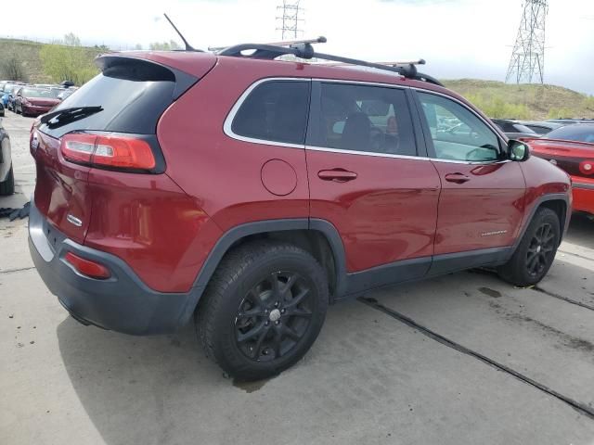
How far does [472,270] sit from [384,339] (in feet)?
6.81

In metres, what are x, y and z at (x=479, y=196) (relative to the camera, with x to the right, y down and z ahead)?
(1.43, -0.21, 3.84)

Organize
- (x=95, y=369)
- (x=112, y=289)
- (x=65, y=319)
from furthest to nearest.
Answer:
1. (x=65, y=319)
2. (x=95, y=369)
3. (x=112, y=289)

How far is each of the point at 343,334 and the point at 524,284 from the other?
2204mm

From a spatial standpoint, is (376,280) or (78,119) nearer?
(78,119)

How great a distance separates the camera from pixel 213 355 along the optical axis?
2.68 meters

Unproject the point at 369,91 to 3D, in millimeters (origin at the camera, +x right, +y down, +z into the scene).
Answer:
(488, -879, 3270)

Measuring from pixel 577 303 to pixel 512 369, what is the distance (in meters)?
1.68

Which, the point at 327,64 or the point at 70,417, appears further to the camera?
the point at 327,64

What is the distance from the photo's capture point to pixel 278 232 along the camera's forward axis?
290cm

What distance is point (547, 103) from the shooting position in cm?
5834

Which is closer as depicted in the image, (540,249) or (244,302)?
(244,302)

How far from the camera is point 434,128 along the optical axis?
3.59 meters

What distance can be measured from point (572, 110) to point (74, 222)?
6177 centimetres

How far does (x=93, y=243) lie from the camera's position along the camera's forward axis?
7.66ft

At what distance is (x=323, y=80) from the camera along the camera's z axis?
3.00 metres

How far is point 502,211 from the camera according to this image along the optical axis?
4.11 metres

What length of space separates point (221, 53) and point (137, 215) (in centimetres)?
116

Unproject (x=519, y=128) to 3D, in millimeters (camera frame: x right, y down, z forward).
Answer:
(6331, -2683, 13906)

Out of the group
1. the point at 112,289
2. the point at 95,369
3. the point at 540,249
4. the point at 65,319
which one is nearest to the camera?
the point at 112,289

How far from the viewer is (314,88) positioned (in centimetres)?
296

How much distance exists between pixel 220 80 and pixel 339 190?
924 mm

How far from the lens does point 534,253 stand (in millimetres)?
4660
